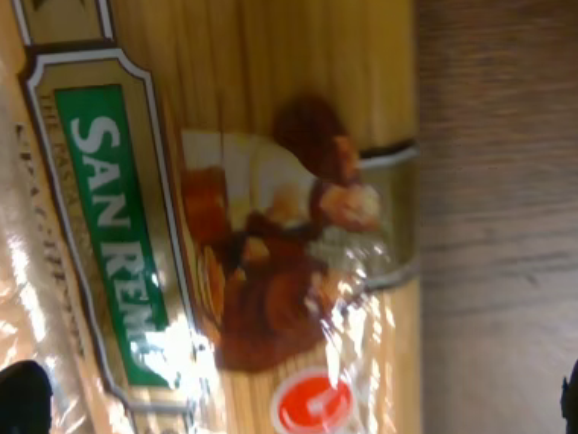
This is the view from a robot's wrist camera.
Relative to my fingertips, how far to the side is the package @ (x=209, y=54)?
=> 20 millimeters to the left
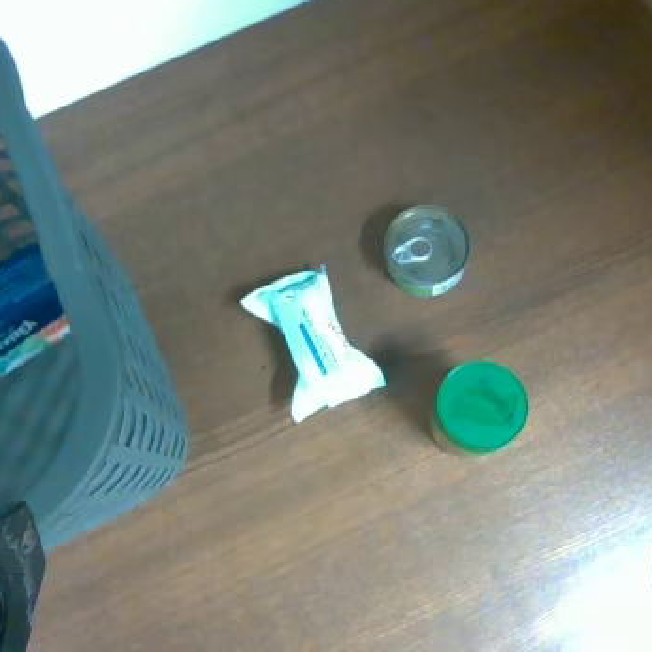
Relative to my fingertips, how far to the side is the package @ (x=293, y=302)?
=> 54 millimeters to the left
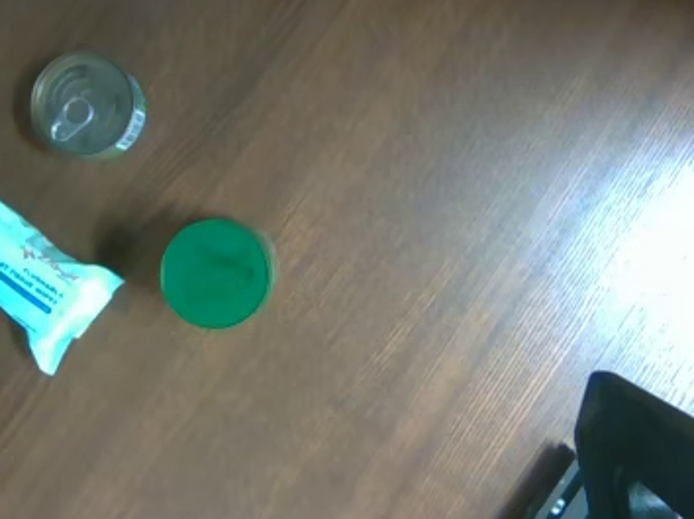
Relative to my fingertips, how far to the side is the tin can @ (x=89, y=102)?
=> 122 millimeters to the left
